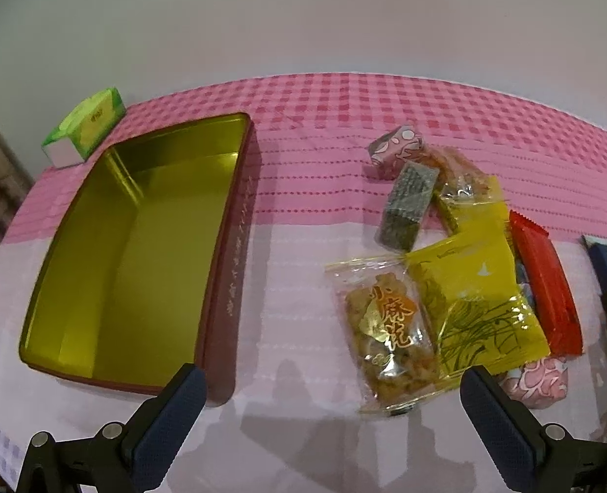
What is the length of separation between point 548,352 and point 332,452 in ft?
0.448

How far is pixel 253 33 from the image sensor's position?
356 mm

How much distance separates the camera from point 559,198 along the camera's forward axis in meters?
0.224

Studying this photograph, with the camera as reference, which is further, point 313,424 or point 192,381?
point 313,424

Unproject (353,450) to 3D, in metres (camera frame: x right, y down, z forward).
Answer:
(0.026, 0.111, 0.136)

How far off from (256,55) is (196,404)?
0.453 m

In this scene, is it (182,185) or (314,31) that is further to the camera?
(314,31)

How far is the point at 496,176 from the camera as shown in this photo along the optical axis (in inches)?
9.60

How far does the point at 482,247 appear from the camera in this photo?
0.535 ft

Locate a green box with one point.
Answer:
(87,126)

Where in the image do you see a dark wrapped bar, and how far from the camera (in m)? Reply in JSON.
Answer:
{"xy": [407, 204], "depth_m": 0.188}

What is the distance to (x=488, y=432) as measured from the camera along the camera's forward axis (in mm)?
67

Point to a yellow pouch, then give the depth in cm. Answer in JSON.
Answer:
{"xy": [473, 310], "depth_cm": 14.9}

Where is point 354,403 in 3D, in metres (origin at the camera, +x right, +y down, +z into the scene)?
(0.028, 0.088, 0.152)

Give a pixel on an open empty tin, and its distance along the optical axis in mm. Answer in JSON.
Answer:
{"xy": [135, 250], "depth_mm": 237}

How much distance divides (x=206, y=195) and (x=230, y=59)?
0.276 metres

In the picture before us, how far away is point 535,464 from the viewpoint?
41 millimetres

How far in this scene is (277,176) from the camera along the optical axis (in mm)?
267

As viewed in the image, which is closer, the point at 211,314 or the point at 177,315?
the point at 211,314

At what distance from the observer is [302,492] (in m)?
0.124

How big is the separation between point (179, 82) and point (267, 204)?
350 millimetres
